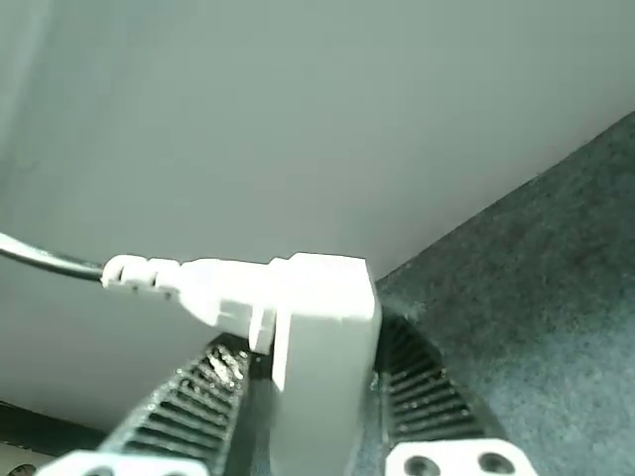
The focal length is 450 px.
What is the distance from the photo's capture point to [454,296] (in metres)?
0.28

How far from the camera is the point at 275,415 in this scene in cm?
10.2

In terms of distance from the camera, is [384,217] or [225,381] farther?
[384,217]

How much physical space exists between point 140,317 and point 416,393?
0.34 metres

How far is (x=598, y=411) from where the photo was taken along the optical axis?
0.599 feet

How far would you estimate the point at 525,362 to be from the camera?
22.1 cm

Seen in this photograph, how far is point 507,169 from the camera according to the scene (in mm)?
266

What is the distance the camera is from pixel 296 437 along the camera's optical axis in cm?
10.4

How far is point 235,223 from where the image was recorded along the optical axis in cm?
29.3

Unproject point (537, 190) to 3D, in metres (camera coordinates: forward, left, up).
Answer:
(0.269, -0.125, 0.029)

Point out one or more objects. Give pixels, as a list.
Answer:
- thin black cord [40, 259]
- white plug [323, 298]

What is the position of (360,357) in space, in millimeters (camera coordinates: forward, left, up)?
(96, -7, -26)

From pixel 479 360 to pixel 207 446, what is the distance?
0.19 metres

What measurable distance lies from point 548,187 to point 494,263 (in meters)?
0.05

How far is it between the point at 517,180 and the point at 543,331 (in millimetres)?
96

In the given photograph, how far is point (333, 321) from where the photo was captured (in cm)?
9.3

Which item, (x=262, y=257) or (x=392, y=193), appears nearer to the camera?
(x=392, y=193)

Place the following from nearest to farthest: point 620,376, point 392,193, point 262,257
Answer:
1. point 620,376
2. point 392,193
3. point 262,257
